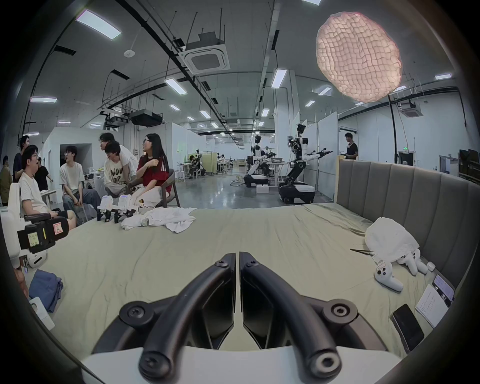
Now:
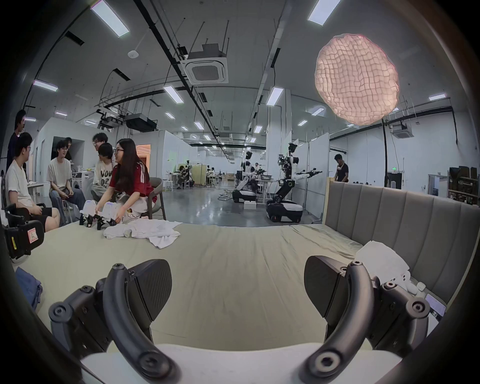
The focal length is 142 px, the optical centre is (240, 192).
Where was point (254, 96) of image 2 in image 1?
[258, 80]
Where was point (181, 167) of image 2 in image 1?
[192, 157]
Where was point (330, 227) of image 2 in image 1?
[342, 205]
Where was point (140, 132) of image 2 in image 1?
[146, 127]
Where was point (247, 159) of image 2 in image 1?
[257, 143]
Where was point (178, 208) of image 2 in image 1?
[191, 197]
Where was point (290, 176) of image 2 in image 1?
[301, 157]
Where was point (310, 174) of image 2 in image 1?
[321, 154]
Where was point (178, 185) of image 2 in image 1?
[190, 175]
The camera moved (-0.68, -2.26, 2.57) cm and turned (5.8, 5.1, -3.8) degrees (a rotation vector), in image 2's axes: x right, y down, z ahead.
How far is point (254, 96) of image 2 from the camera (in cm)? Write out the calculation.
Match in image 1: (258, 80)
Lens distortion: too large to triangulate
Depth by eye ≈ 583.3 cm
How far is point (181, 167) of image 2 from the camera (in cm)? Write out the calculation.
Match in image 1: (192, 157)
Lens distortion: small
Without the rotation = (192, 157) rotated by (-5.8, -5.1, 3.8) degrees = (181, 167)
Parallax in x = 181 − 181 = 0 px, too small to triangulate
Depth by eye ≈ 657.0 cm
